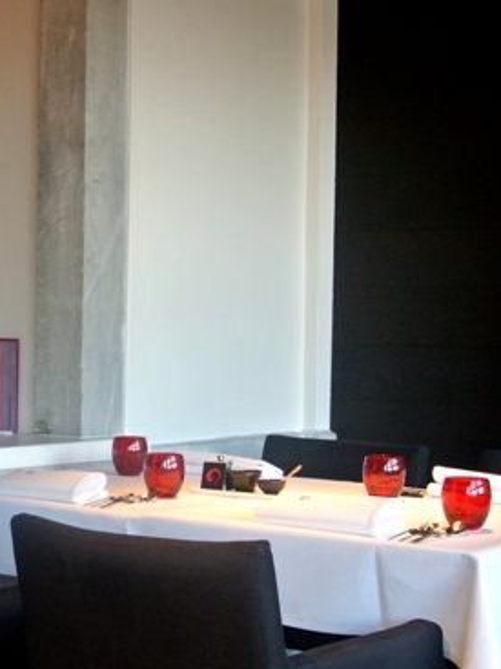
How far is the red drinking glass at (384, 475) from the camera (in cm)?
304.0
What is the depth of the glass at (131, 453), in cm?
353.0
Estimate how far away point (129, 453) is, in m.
3.486
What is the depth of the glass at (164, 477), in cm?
309.0
